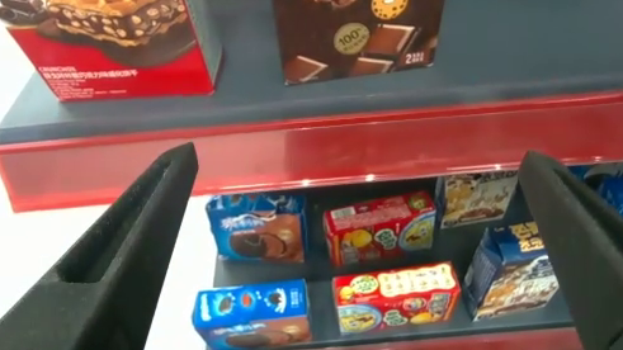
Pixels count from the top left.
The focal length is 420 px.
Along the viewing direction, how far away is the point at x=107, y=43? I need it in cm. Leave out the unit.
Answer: 20.8
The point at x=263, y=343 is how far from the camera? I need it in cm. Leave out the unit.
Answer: 47.1
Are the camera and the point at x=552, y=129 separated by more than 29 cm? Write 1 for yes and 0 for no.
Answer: 0
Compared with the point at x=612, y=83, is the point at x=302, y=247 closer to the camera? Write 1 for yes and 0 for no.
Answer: 0
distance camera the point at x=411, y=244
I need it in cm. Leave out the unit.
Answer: 55.0
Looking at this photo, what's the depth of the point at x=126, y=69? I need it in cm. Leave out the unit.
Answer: 21.8
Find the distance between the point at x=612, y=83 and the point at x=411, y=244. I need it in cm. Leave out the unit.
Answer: 36.1
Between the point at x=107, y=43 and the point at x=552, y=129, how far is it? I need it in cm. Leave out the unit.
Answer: 23.8
